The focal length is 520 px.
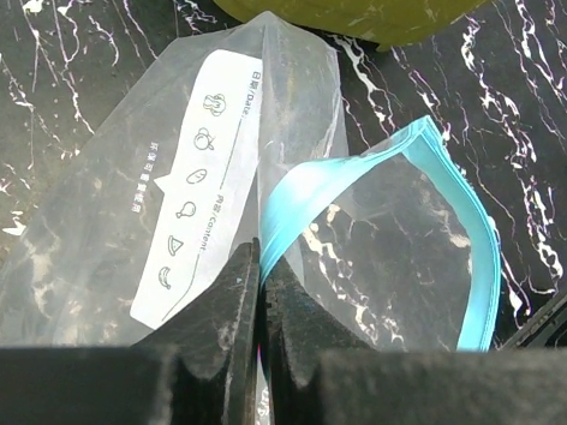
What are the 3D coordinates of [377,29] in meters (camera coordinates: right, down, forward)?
(0.078, -0.153, 0.430)

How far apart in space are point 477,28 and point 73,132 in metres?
0.45

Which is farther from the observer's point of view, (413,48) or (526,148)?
(526,148)

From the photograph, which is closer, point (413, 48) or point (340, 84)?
point (340, 84)

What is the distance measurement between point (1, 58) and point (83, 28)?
0.195 ft

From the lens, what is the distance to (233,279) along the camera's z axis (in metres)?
0.12

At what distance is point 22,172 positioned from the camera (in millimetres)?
320

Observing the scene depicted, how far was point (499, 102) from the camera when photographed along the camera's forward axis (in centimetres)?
56.3

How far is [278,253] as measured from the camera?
12.8 centimetres

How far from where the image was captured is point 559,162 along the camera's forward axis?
595 millimetres

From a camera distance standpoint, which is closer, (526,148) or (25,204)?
(25,204)

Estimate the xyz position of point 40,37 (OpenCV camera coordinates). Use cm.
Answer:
(-16.4, -11.8, 34.0)

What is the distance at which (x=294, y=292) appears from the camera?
10.8 centimetres

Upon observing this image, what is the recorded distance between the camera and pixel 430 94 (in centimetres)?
51.4

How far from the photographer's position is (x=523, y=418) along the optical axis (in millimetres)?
33

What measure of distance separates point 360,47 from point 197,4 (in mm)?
160

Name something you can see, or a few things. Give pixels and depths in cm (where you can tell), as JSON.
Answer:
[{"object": "zip-top bag", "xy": [129, 225], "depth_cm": 38.9}, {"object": "zipper", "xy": [316, 190]}]

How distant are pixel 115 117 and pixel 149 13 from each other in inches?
3.48
